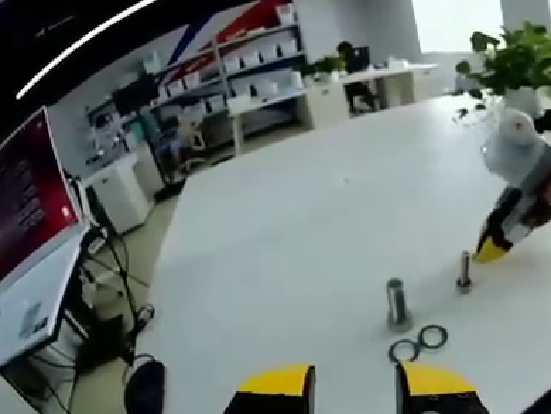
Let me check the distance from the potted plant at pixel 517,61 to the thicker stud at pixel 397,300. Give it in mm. ~865 millimetres
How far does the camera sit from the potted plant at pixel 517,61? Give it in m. Estimated at 0.606 metres.
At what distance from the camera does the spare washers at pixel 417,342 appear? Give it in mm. The depth is 276 millimetres.
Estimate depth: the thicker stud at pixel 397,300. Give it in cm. That's 28.6 centimetres.
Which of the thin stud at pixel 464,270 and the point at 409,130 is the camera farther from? The point at 409,130 is more distant.
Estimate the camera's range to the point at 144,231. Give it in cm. Approximately 329.0 centimetres.
